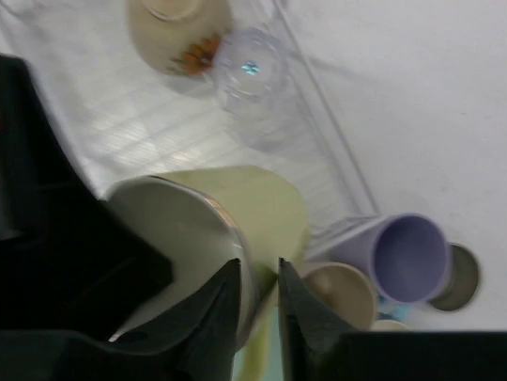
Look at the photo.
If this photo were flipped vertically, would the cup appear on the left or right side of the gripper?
right
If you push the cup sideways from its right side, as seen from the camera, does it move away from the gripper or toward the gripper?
toward the gripper
